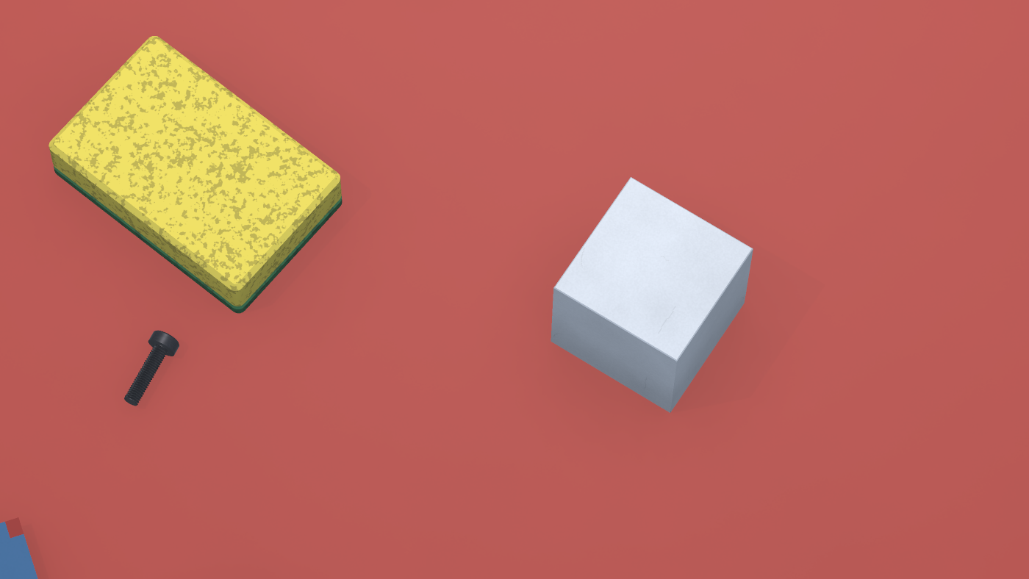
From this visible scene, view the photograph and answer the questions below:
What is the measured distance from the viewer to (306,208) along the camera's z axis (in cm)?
155.0

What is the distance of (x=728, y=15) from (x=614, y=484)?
20.5 cm

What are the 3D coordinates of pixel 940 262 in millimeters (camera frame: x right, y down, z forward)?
(166, -10, 1572)

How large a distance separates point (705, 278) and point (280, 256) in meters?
0.168

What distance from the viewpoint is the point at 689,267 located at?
4.956 ft

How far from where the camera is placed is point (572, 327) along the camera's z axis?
1.530 m

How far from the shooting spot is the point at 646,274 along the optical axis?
4.952 ft

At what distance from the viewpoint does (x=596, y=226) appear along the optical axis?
151.7 centimetres

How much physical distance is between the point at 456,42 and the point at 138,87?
0.130 metres

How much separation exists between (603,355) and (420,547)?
0.101 meters

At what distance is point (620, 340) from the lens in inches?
59.53

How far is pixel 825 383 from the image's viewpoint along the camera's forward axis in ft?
5.091

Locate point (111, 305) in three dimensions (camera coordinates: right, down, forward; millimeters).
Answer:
(-156, 6, 1561)

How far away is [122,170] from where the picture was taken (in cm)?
155.5
